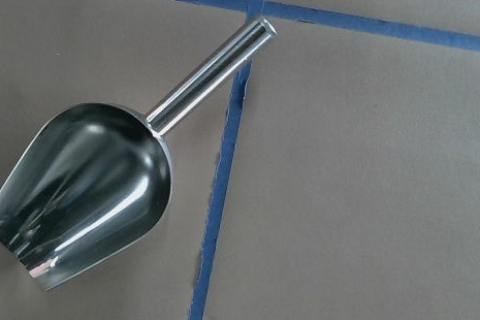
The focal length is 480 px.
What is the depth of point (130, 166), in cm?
31.4
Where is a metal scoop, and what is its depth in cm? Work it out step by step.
Pixel: (87, 189)
Opposite edges: (16, 257), (255, 18)
Size in pixels = √((255 − 16)² + (257 − 18)²) = 338 px
True size ≈ 23.5 cm
Depth = focal length × true size / size in pixels = 480 × 23.5 / 338 = 33.4 cm
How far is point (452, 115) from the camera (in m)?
0.330
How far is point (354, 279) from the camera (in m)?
0.341
